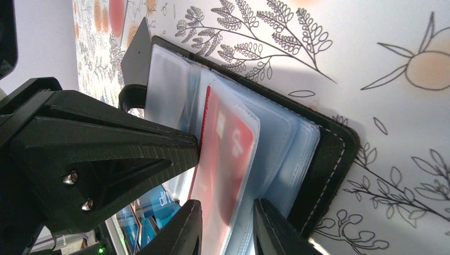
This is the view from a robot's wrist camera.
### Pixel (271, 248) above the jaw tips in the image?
No.

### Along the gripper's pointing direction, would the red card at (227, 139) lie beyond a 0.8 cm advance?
yes

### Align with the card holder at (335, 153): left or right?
My answer: right.

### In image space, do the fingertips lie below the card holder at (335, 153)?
Yes.

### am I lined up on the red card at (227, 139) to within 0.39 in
no

